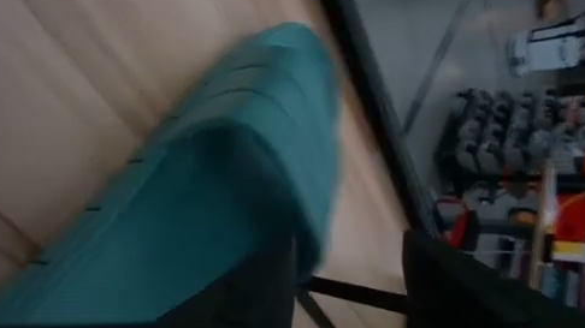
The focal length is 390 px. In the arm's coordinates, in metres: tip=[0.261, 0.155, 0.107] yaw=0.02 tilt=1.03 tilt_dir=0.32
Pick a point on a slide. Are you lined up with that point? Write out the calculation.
Slide: at (214, 167)
Where the gripper would land if it went straight down: (138, 217)
Error right in the image ≈ 0.030 m
Error up in the image ≈ 0.020 m
Image right, in the arm's axes = (cos(yaw), sin(yaw)) = (cos(0.02), sin(0.02)) = (1.000, 0.020)
Image up, in the arm's axes = (-sin(yaw), cos(yaw)) = (-0.020, 1.000)
Move = error right × image right + error up × image up = 0.030 × (1.000, 0.020) + 0.020 × (-0.020, 1.000) = (0.030, 0.021) m
New position = tip + move = (0.261, 0.155) + (0.030, 0.021) = (0.291, 0.176) m
Length of the move = √(0.030² + 0.021²) = 0.037 m
Lined up (within 0.02 m)? 0.037 ≥ 0.02, so no
